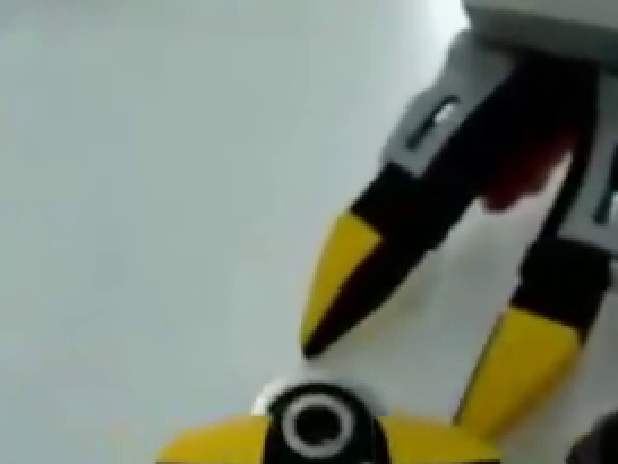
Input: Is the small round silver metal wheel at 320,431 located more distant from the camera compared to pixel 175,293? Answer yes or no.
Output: no
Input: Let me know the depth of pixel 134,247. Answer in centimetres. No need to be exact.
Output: 20
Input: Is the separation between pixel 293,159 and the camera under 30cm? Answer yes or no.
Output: yes
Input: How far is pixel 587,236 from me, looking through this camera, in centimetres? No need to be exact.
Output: 11
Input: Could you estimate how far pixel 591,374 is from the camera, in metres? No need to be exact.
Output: 0.15
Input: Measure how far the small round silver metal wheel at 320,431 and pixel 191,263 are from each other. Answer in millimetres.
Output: 96
